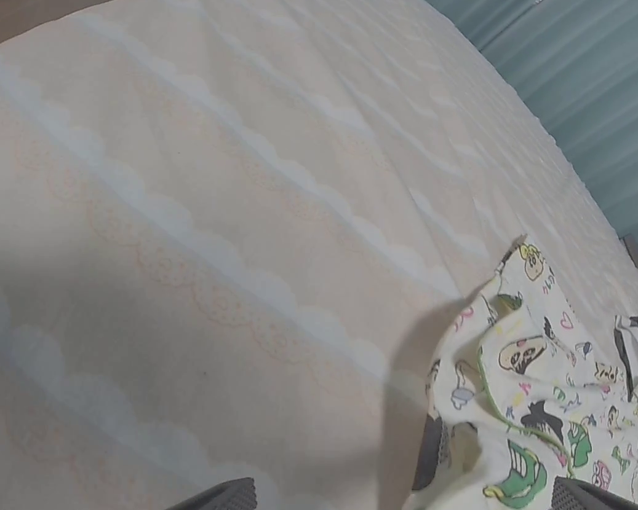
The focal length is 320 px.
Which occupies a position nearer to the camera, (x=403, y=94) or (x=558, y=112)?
(x=403, y=94)

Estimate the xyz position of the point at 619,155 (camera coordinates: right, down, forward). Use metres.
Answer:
(1.266, -0.533, 1.015)

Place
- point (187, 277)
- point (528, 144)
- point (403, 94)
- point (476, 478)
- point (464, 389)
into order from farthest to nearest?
point (528, 144) → point (403, 94) → point (464, 389) → point (187, 277) → point (476, 478)

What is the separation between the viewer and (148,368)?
0.110m

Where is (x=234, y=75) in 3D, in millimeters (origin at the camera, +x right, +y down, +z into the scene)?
(-62, -124, 218)

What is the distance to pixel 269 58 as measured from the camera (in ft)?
0.816

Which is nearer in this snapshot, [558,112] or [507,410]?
[507,410]

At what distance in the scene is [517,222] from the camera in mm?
327

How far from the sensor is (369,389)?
0.466 feet

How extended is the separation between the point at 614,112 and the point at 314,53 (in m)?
1.397

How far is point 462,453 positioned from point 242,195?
0.529ft

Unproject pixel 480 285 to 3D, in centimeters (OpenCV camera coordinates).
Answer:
(12.7, 2.1, 23.1)

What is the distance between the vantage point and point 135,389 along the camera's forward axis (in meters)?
0.104

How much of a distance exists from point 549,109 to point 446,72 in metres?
0.940

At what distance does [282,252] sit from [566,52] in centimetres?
140.4

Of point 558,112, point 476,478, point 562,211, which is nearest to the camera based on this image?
point 476,478

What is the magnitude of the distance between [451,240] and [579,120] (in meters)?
1.358

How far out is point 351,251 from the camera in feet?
0.604

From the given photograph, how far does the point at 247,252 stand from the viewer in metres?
0.155

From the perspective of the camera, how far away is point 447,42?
0.675m

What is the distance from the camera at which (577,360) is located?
0.830ft

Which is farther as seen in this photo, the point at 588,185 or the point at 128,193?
the point at 588,185

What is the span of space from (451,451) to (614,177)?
1.679 meters
